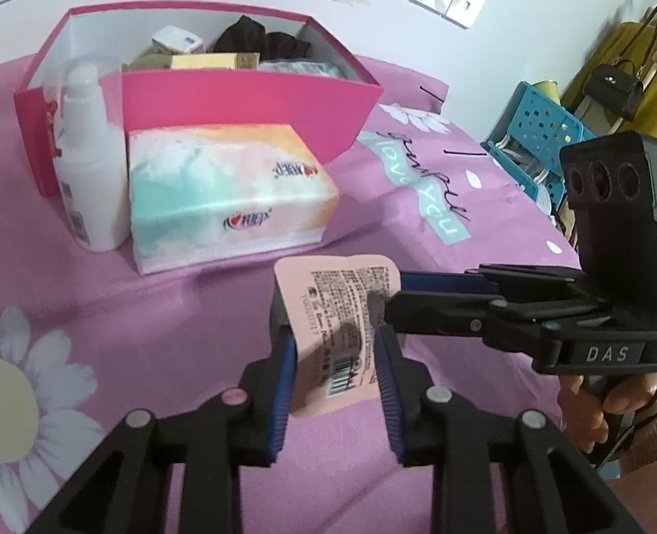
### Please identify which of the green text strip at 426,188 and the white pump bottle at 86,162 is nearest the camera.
white pump bottle

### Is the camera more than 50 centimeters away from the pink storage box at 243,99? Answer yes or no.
no

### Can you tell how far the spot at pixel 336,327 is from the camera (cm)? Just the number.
12.6

